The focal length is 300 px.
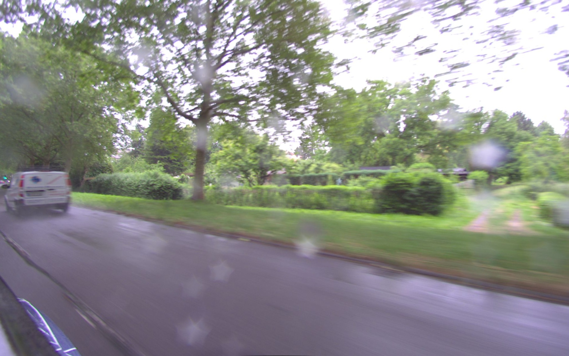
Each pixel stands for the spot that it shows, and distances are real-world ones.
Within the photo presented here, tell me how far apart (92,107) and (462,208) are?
36.6 m

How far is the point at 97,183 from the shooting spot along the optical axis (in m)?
40.5

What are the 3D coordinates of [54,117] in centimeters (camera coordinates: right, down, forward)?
(-2504, -647, 3282)

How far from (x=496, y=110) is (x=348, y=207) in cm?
3584

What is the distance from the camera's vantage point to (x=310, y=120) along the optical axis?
56.2 ft

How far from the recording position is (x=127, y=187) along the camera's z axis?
32.5 m

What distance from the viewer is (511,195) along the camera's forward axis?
23.4 m

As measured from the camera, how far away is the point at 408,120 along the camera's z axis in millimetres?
38903

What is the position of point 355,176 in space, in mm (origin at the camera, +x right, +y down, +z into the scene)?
(8149, -36, 31783)

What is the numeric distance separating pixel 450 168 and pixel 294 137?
96.8ft

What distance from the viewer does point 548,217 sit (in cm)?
1519

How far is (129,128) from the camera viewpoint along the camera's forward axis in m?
39.0

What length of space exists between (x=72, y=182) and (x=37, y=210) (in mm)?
1520

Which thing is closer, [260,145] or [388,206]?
[388,206]

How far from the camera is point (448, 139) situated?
40.3m

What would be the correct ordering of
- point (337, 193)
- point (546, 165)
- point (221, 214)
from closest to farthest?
1. point (221, 214)
2. point (337, 193)
3. point (546, 165)

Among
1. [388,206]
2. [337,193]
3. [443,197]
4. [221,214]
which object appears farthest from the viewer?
[337,193]

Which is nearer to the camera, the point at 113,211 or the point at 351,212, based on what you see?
the point at 113,211

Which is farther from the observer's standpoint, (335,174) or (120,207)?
(335,174)

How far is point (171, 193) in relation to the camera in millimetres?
30605

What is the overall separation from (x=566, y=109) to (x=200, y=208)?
291ft

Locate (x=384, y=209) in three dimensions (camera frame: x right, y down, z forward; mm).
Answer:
(6847, 2087, 19327)

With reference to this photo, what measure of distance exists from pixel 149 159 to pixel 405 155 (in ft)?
170
